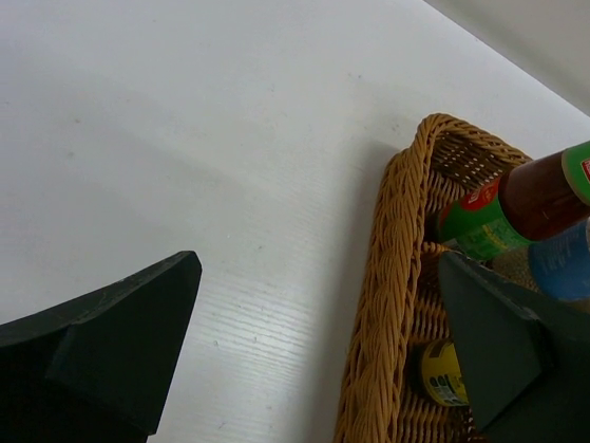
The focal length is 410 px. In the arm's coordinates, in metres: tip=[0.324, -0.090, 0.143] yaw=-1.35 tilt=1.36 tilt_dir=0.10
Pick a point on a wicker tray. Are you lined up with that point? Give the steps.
Wicker tray: at (387, 425)
Going straight down, the gripper lands at: (221, 324)
Gap right in the picture ≈ 0.078 m
Gap up in the picture ≈ -0.056 m
Picture right, in the arm's axes = (cos(yaw), sin(yaw)) = (cos(-1.35), sin(-1.35)) = (0.219, -0.976)
Picture up, in the arm's axes = (-sin(yaw), cos(yaw)) = (0.976, 0.219)
Move = gap right × picture right + gap up × picture up = 0.078 × (0.219, -0.976) + (-0.056) × (0.976, 0.219) = (-0.038, -0.088) m
Target = tip + move = (0.324, -0.090) + (-0.038, -0.088) = (0.286, -0.178) m
Distance to move = √((-0.038)² + (-0.088)²) = 0.096 m
Lined up (within 0.02 m)? 0.096 ≥ 0.02, so no
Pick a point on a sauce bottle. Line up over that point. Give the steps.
Sauce bottle: at (556, 190)
Going straight down, the gripper lands at: (221, 324)
Gap right in the picture ≈ 0.159 m
Gap up in the picture ≈ 0.070 m
Picture right, in the arm's axes = (cos(yaw), sin(yaw)) = (cos(-1.35), sin(-1.35)) = (0.219, -0.976)
Picture up, in the arm's axes = (-sin(yaw), cos(yaw)) = (0.976, 0.219)
Move = gap right × picture right + gap up × picture up = 0.159 × (0.219, -0.976) + 0.070 × (0.976, 0.219) = (0.103, -0.140) m
Target = tip + move = (0.324, -0.090) + (0.103, -0.140) = (0.427, -0.230) m
Distance to move = √(0.103² + (-0.140)²) = 0.174 m
Already lined up (within 0.02 m)? 0.174 ≥ 0.02, so no
